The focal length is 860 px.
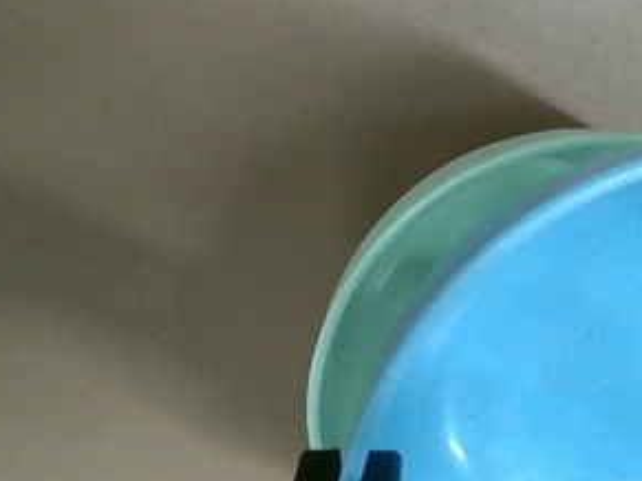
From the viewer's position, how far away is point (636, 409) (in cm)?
18.0

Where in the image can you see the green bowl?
(420, 261)

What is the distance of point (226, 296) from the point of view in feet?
0.830

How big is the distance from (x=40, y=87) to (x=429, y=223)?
10.7 cm

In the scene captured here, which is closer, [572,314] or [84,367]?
[572,314]

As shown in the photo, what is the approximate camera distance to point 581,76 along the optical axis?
23.4cm

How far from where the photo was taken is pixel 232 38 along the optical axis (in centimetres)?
22.5

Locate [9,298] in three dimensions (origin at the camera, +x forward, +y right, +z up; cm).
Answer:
(24.9, -8.6, -1.6)

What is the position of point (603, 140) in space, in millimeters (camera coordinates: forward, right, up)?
(203, 69, 25)

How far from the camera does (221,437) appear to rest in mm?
271

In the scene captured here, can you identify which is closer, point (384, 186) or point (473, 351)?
point (473, 351)

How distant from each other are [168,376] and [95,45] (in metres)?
0.099

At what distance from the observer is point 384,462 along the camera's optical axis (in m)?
0.156

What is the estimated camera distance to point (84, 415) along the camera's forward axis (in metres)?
0.265

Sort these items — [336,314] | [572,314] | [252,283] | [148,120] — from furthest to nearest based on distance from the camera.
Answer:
1. [252,283]
2. [148,120]
3. [336,314]
4. [572,314]

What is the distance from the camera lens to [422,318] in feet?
0.419

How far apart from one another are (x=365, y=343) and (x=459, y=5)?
94 mm

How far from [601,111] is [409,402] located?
0.115 metres
